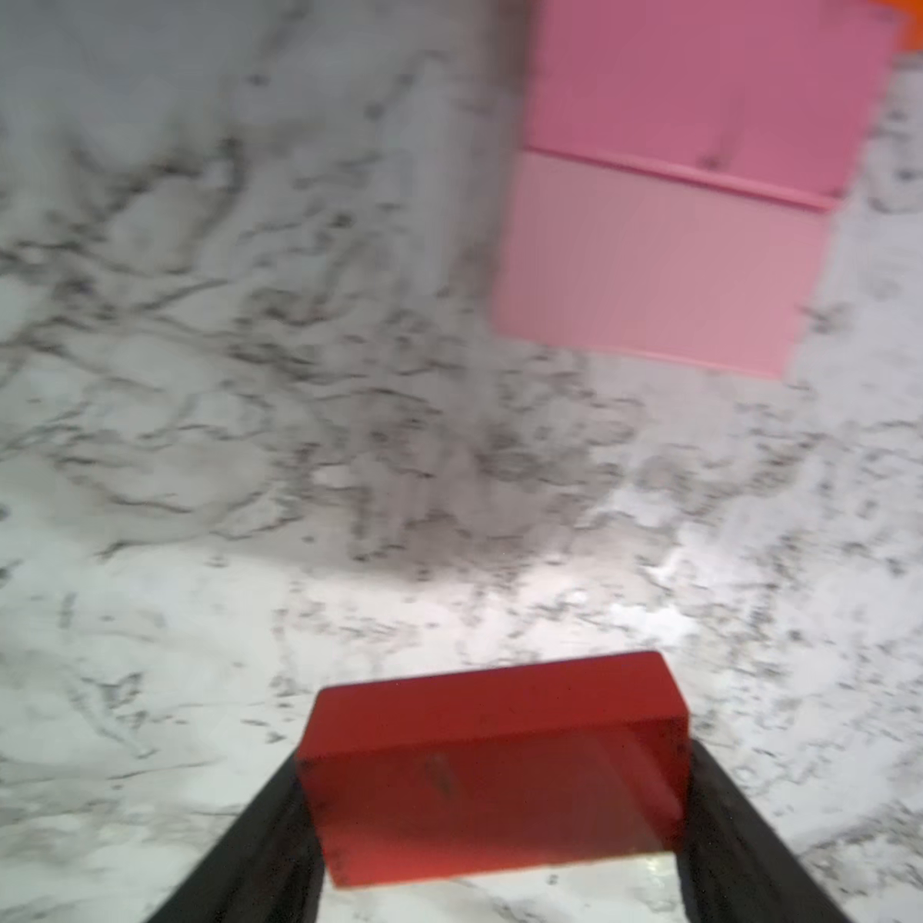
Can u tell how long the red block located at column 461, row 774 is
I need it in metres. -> 0.057m.
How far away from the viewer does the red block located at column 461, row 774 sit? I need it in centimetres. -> 7.7cm.
